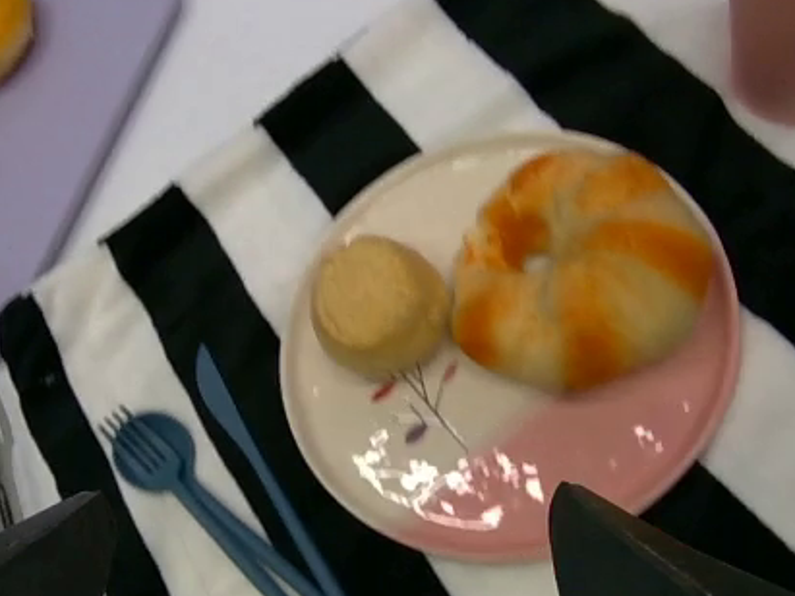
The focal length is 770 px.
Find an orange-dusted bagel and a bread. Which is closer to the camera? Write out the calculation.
Orange-dusted bagel: pixel (612, 298), depth ≈ 29.2 cm
Bread: pixel (380, 306), depth ≈ 33.7 cm
Comparison: 29.2 < 33.7
Closer: orange-dusted bagel
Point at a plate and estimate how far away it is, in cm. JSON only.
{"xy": [449, 457], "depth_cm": 34.4}
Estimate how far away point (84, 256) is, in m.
0.440
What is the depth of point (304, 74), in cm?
44.7
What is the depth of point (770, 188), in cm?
32.9
